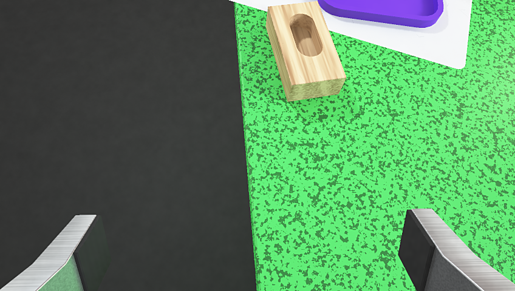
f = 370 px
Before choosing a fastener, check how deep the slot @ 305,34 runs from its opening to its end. About 2.1 cm.
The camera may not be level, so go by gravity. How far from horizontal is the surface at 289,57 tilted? About 0 deg.
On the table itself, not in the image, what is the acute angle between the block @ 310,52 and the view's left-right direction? About 78 deg.
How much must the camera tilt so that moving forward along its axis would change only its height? About 26 deg.
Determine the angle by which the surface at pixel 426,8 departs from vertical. About 90 deg.
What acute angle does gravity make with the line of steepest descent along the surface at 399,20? About 2 deg.
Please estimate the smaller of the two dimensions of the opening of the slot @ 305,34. About 2.9 cm.
